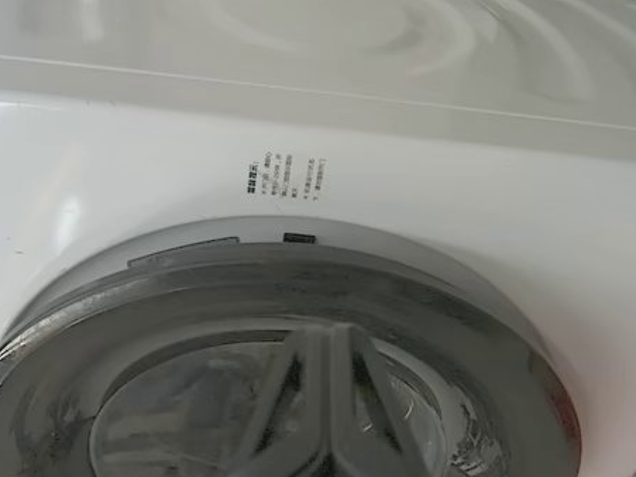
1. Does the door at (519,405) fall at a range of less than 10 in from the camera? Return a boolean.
False
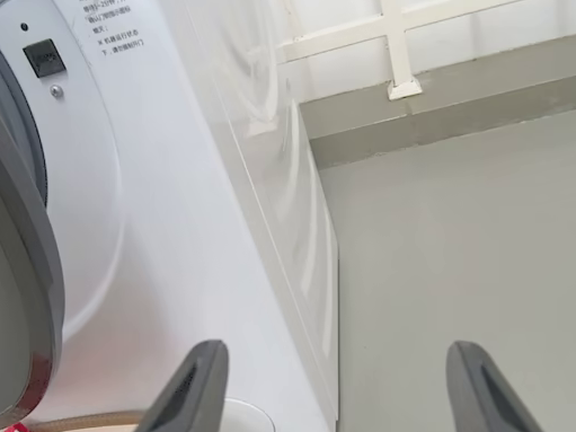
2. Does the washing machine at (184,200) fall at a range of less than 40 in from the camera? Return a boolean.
True
